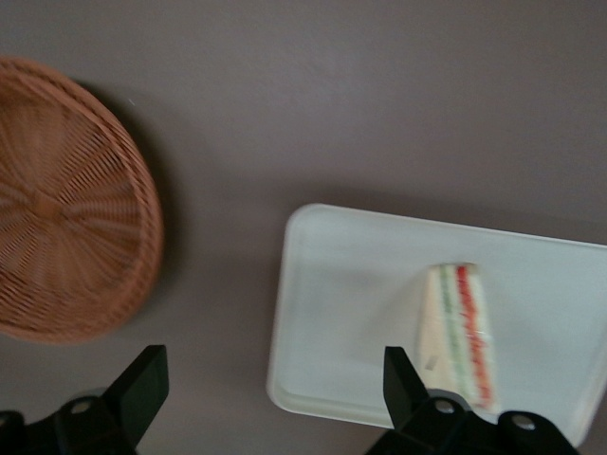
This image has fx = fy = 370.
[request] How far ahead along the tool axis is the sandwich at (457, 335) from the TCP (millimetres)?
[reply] 175
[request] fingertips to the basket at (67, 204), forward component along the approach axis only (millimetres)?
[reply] 250
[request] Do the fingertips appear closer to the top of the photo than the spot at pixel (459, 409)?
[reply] yes
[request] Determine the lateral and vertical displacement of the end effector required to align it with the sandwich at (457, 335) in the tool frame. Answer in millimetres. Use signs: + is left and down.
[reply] [-158, 76]
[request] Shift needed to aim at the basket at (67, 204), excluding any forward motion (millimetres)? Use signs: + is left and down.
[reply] [248, -43]
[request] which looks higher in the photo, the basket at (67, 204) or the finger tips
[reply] the basket at (67, 204)
